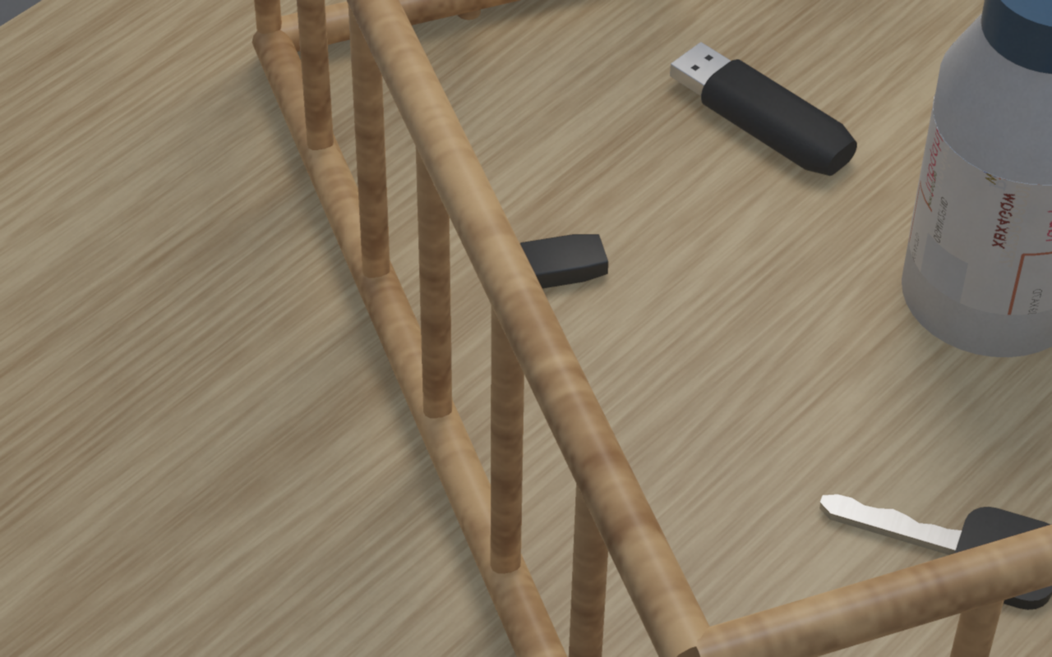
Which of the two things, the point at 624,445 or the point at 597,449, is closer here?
the point at 597,449

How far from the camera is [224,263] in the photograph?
608 mm

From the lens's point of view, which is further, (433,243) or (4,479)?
(4,479)

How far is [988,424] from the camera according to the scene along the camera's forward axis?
0.578m

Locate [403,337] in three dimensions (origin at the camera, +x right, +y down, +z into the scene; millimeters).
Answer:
(-28, 2, 578)

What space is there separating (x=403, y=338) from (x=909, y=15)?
0.182 meters

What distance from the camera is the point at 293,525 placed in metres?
0.556

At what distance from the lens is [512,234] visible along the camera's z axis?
1.554 ft

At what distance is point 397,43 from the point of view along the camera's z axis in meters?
0.506

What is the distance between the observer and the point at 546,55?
0.659m

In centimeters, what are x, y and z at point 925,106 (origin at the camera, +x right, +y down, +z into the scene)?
(10.3, -5.7, 64.8)

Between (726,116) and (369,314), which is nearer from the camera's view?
(369,314)

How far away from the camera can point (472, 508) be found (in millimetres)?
546

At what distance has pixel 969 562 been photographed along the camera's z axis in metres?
0.422

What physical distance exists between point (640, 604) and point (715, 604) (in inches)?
4.97

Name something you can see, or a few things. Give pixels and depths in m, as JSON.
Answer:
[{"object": "plug", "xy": [766, 110], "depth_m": 0.632}]

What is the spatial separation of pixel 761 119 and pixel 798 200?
23 mm

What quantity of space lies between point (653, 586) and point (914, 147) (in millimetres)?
249
